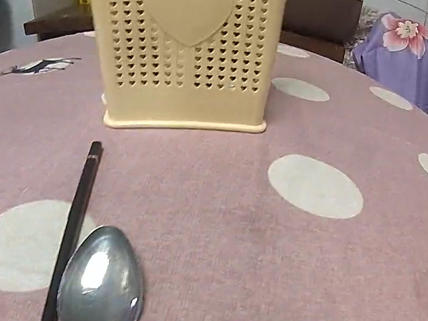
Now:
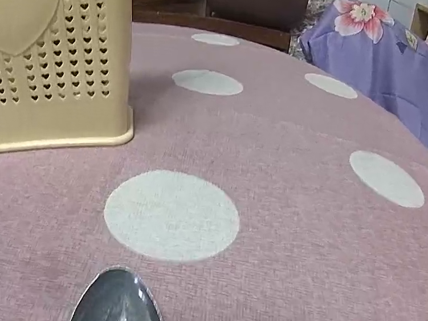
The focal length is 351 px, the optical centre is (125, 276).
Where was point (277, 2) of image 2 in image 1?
[334, 18]
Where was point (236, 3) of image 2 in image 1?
[297, 16]
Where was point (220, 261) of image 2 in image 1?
[358, 221]
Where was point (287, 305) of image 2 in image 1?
[404, 253]
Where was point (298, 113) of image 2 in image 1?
[374, 120]
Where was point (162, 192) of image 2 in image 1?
[305, 171]
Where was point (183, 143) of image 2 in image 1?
[304, 136]
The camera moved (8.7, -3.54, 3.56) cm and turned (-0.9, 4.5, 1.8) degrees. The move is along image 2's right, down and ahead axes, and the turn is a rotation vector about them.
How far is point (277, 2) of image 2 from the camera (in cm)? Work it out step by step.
Same point in image 1: (334, 18)
Lens distortion: too large to triangulate
Estimated depth ≈ 46.5 cm
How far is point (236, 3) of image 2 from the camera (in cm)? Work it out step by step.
Same point in image 1: (297, 16)
Lens distortion: too large to triangulate
Estimated depth ≈ 49.5 cm
